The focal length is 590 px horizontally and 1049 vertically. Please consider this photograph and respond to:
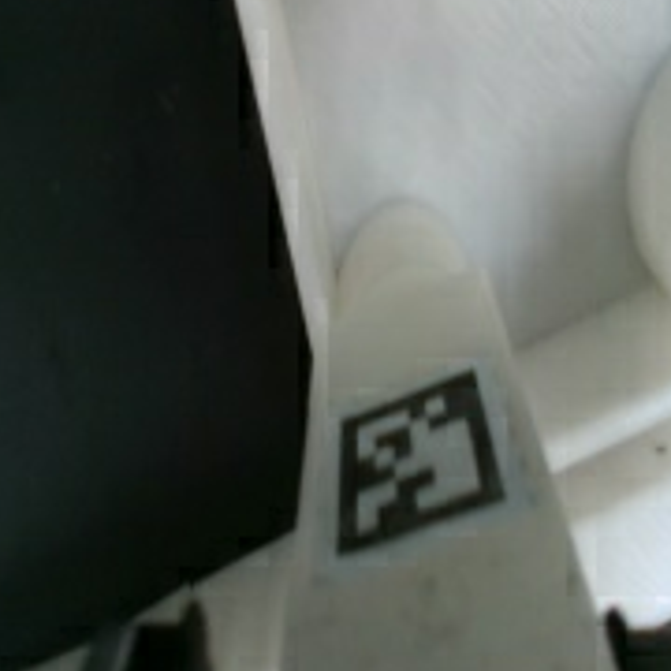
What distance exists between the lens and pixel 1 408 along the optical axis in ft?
0.476

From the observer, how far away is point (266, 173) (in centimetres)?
13.1

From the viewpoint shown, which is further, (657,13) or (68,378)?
(68,378)

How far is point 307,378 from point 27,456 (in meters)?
0.069

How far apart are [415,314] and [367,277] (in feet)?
0.072

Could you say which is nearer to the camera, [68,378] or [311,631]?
[311,631]

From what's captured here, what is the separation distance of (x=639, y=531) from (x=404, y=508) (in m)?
0.070

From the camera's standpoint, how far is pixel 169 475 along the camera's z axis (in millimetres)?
149

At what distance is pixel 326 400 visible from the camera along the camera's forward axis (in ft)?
0.306

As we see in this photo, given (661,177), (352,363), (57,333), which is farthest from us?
(57,333)

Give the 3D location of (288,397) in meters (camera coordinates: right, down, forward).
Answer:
(-0.011, 0.008, 0.143)

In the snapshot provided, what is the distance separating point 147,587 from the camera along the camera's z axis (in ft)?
0.511

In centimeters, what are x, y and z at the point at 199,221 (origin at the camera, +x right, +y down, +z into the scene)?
(-3.0, -1.4, 13.4)

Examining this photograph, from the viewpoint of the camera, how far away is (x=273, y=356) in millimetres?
141

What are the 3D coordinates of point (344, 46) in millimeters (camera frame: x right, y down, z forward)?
(2, -34, 125)

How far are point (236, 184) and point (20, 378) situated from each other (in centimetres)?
5.9

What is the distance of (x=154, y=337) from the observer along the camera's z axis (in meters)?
0.140

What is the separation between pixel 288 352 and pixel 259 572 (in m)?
0.032

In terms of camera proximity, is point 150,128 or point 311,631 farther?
point 150,128

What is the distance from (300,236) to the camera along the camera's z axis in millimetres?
106

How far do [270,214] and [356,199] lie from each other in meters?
0.019

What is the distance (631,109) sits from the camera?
12.6cm

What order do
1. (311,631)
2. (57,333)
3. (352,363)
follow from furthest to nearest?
1. (57,333)
2. (352,363)
3. (311,631)
